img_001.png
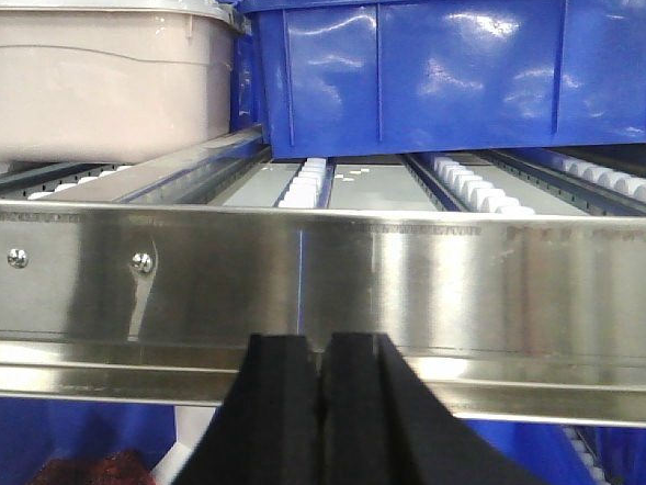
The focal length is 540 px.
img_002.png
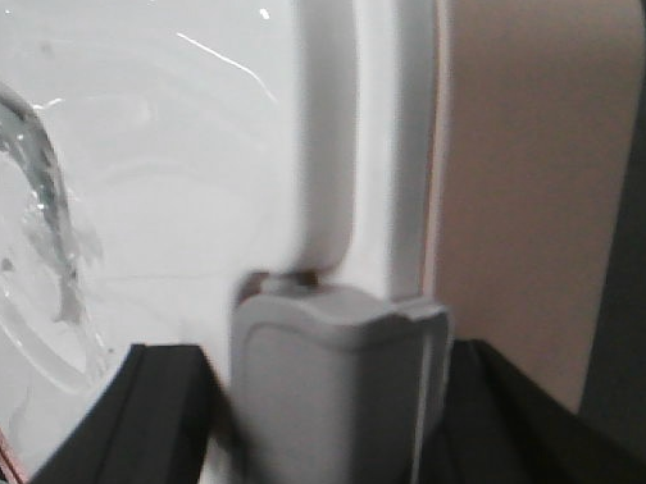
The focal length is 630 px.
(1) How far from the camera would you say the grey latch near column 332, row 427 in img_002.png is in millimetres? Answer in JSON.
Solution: {"result_mm": 89}
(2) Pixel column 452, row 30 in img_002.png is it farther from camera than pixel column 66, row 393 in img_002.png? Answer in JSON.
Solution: {"result": false}
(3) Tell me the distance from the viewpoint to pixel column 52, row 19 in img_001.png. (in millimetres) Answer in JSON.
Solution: {"result_mm": 468}
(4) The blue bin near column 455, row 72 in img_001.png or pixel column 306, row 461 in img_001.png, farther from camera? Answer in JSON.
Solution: {"result": "blue bin near column 455, row 72 in img_001.png"}
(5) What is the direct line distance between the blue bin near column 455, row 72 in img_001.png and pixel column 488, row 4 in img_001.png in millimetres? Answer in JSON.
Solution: {"result_mm": 72}
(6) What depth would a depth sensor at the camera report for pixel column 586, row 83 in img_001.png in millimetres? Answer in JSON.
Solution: {"result_mm": 576}
